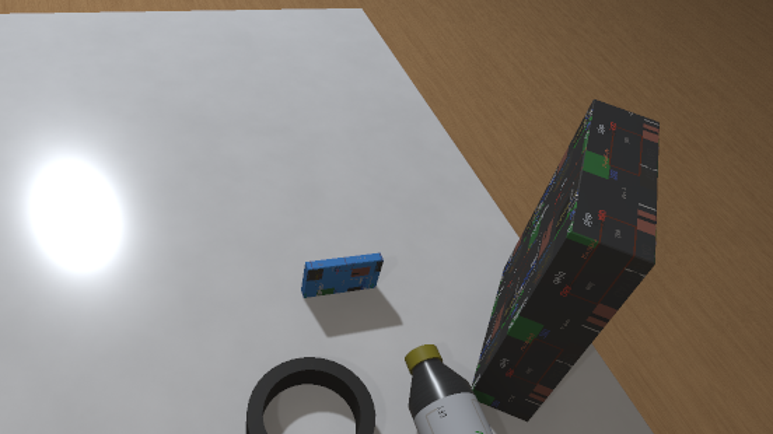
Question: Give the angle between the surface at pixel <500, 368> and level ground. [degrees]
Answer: roughly 90°

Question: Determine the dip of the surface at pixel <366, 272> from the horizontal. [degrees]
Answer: roughly 90°

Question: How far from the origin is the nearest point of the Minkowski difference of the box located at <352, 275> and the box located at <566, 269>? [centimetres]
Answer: roughly 11.5 centimeters

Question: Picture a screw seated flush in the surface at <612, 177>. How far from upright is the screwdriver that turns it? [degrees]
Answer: roughly 0°

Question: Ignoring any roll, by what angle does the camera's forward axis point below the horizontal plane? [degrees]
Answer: roughly 44°

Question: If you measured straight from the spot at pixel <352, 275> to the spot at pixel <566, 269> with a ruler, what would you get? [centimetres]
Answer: roughly 22.5 centimeters

